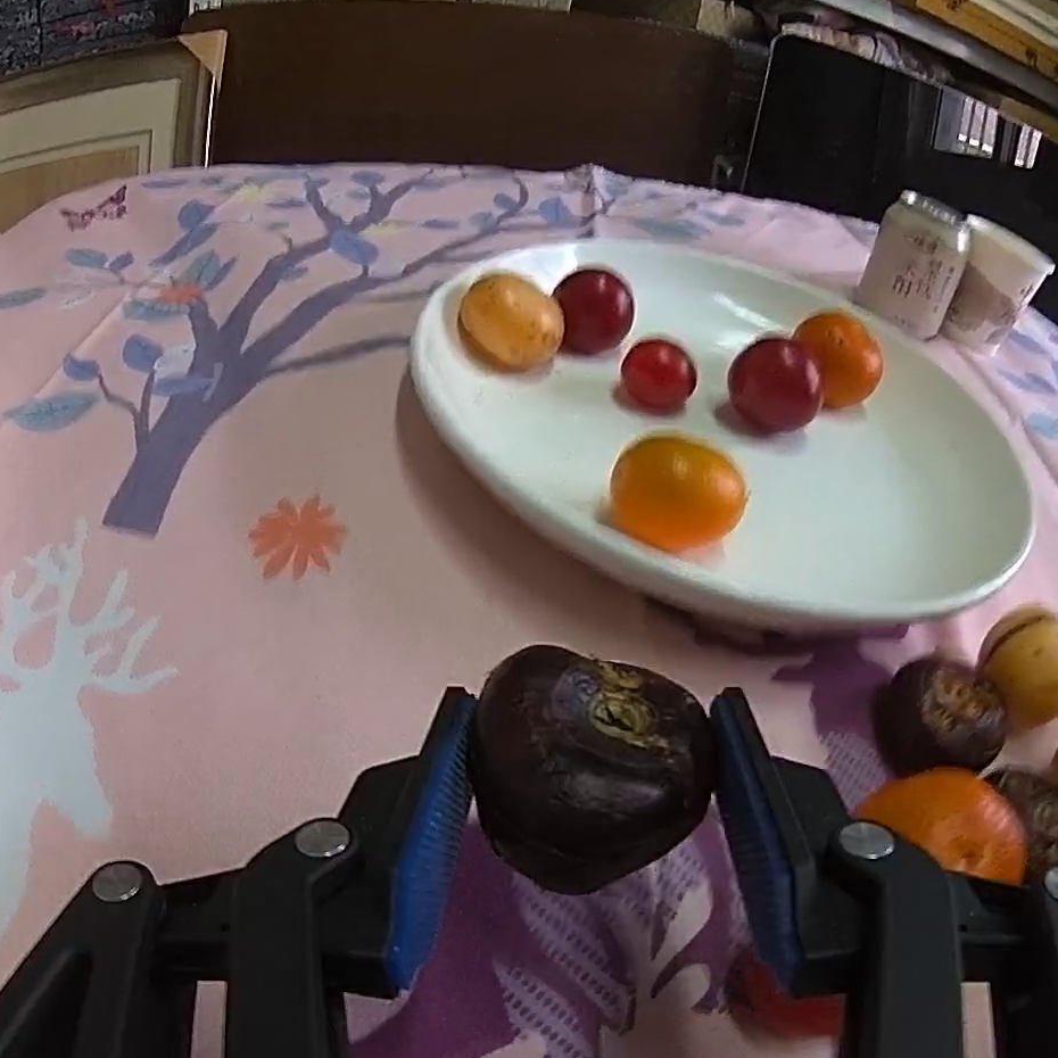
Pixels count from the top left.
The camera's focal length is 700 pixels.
Assuming identical actual sizes, which would cover more pixels: the red tomato at pixel <775, 383> or the dark purple wrinkled fruit at pixel <592, 763>?
A) the red tomato B) the dark purple wrinkled fruit
Answer:
B) the dark purple wrinkled fruit
If the arm swaps the places of the red tomato at pixel <775, 383> and the dark purple wrinkled fruit at pixel <592, 763>, which way does the dark purple wrinkled fruit at pixel <592, 763> travel in the image, left or right?
A) left B) right
Answer:
B) right
If someone denied that the dark purple wrinkled fruit at pixel <592, 763> is nearer the camera than the red tomato at pixel <775, 383>, would they be right or wrong?
A) right B) wrong
Answer:
B) wrong
If the frame were rotated by two half-turns, where would the red tomato at pixel <775, 383> sit relative to the dark purple wrinkled fruit at pixel <592, 763>, left or right?
A) left B) right
Answer:
B) right
Suppose a sheet of paper hides the photo's right half. Would most of the white plate at pixel <889, 512> be hidden?
A) yes B) no
Answer:
A) yes
